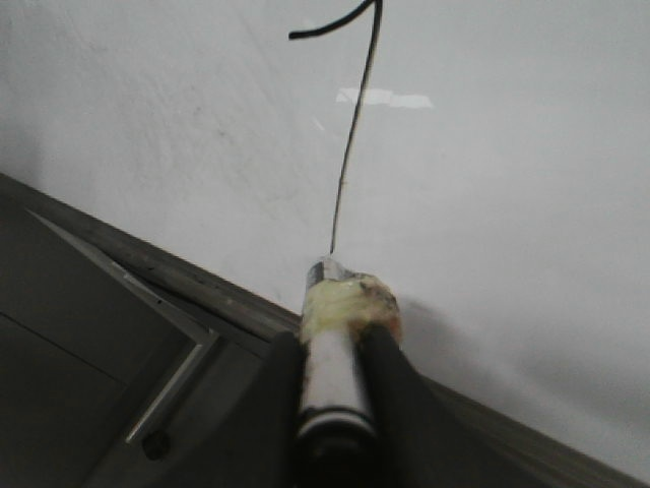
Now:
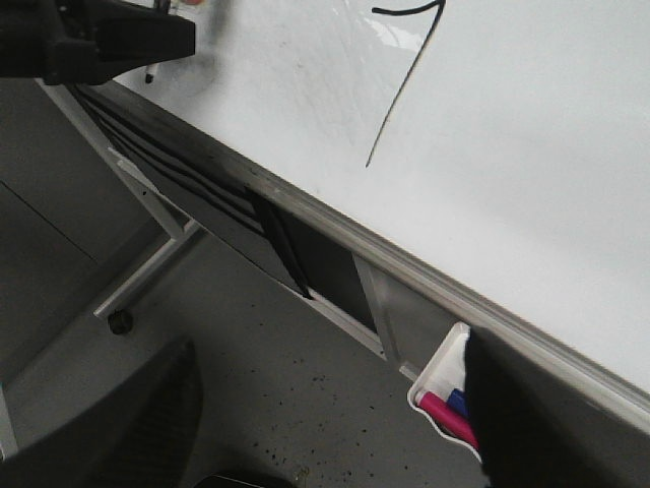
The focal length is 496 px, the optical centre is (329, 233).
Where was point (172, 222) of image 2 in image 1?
[195, 327]
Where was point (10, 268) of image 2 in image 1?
[31, 407]
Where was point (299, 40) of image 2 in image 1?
[213, 101]
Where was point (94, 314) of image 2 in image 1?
[126, 441]
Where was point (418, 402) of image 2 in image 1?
out of view
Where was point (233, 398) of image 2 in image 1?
out of view
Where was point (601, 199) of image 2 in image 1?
out of view
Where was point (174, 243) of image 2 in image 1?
[201, 348]
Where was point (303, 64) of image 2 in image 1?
[225, 131]
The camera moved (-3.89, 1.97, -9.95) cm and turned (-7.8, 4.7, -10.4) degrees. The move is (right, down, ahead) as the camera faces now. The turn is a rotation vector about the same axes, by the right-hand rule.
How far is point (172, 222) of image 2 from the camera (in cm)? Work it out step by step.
Same point in image 1: (195, 327)
Lens distortion: small
Without the rotation = (195, 327) rotated by (7.8, -4.7, 10.4) degrees = (143, 231)
Disparity in x = 143 - 172 = -29 px
Pixels from centre = 143 - 329 = -186 px
Depth = (focal length × move right - pixels from centre × move ahead) / disparity = (496 × (-3.89) - (-186) × (-9.95)) / (-29) = (-1929.44 - 1850.7) / (-29) = -3780.14 / (-29) = 130.3 cm
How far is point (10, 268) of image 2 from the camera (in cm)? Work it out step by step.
Same point in image 1: (31, 407)
Lens distortion: small
Without the rotation = (31, 407) rotated by (7.8, -4.7, 10.4) degrees = (-38, 281)
Disparity in x = -38 - 10 = -48 px
Pixels from centre = -38 - 329 = -367 px
Depth = (focal length × move right - pixels from centre × move ahead) / disparity = (496 × (-3.89) - (-367) × (-9.95)) / (-48) = (-1929.44 - 3651.65) / (-48) = -5581.09 / (-48) = 116.3 cm
